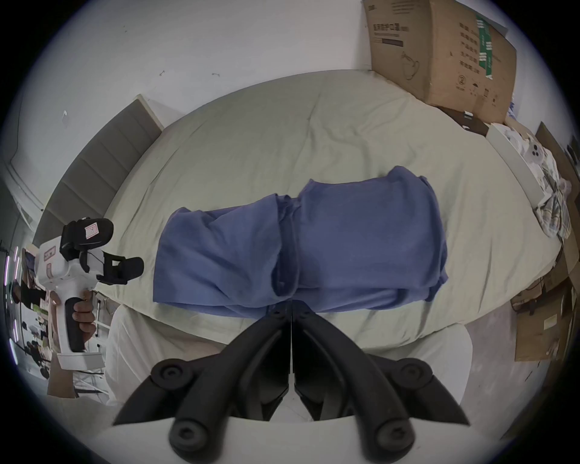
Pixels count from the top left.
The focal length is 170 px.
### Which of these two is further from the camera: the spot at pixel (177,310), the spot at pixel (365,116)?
the spot at pixel (365,116)

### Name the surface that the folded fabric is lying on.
A bed with a pale beige-green sheet

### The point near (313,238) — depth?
7.0 inches

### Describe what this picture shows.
A wide-angle view over black gripper fingers shows a folded blue-purple cloth on a bed, with a hand holding a white and black device at the left and cardboard boxes at the right.

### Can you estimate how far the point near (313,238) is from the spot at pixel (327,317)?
3.5 inches

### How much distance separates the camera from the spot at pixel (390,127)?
11.7 inches

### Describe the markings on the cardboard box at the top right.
It has dark printed characters and a green strip with white markings on its side.

